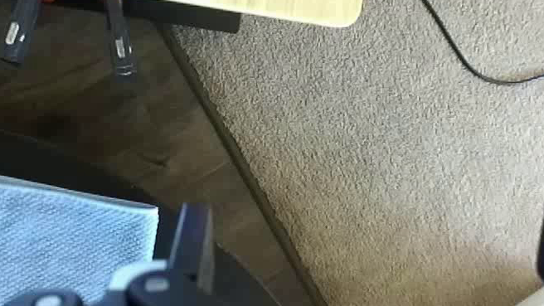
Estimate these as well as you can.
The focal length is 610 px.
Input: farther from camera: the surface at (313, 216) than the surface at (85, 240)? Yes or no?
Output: yes
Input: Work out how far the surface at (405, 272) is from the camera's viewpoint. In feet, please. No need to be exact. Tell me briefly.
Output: Relative to the camera, the surface at (405, 272) sits at a depth of 5 feet.
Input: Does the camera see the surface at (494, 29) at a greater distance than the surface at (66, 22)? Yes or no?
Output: yes
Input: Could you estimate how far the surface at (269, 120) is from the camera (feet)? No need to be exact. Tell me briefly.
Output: The surface at (269, 120) sits 5 feet from the camera.
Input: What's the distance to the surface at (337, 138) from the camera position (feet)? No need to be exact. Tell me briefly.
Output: The z-distance from the camera to the surface at (337, 138) is 5 feet.
